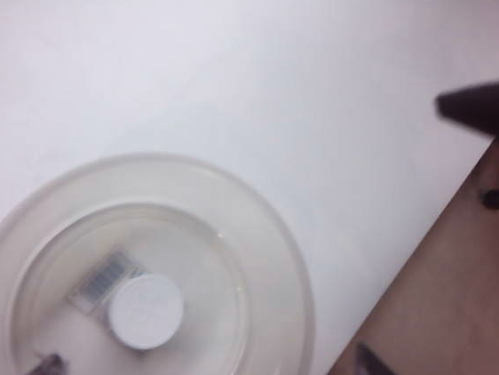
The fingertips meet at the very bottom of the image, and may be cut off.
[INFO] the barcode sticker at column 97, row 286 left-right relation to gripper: left
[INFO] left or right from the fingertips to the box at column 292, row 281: right
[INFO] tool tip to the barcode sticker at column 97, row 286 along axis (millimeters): 119
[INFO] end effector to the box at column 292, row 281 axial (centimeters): 15.9
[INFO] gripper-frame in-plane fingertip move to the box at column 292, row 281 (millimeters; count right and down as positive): 40, 109
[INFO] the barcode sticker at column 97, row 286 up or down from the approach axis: down
